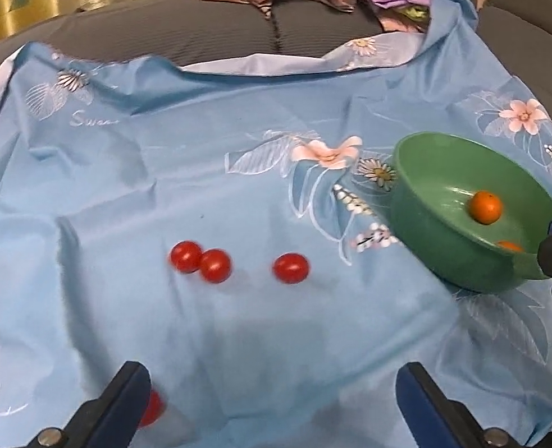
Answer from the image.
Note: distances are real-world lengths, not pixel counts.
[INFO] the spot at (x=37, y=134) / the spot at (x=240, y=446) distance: 52 cm.
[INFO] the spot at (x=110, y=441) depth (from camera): 7 cm.
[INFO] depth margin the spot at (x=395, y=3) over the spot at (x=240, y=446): 47 cm.
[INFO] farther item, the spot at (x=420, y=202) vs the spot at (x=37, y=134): The spot at (x=37, y=134).
